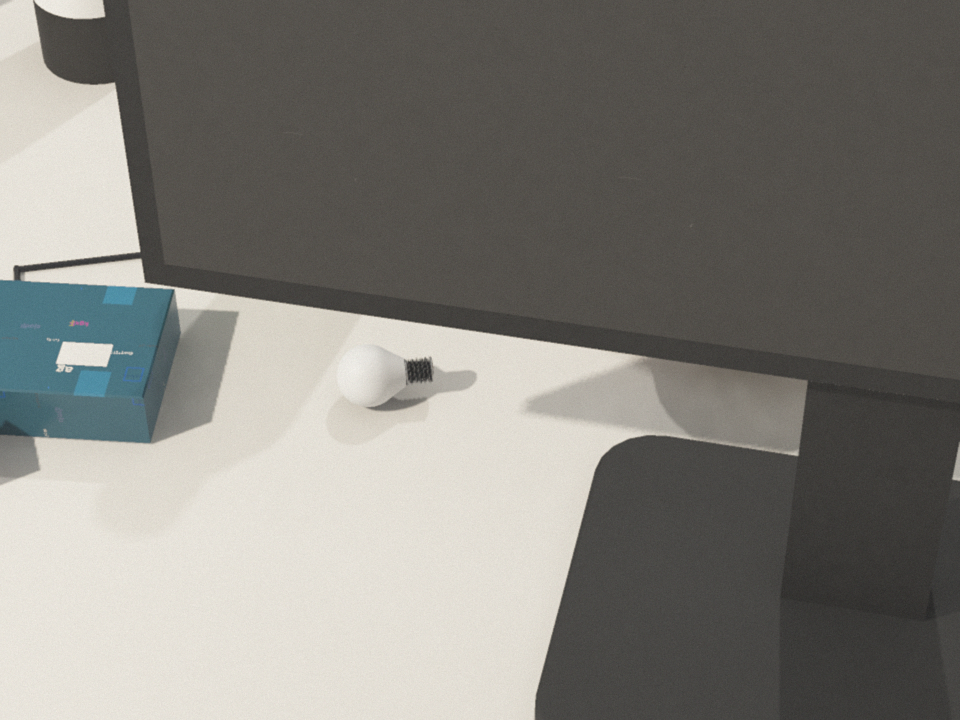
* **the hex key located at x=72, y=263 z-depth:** 1014 millimetres
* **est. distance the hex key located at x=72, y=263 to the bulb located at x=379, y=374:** 174 millimetres
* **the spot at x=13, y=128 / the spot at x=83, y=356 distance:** 206 millimetres
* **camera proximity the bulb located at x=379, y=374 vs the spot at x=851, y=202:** The spot at x=851, y=202
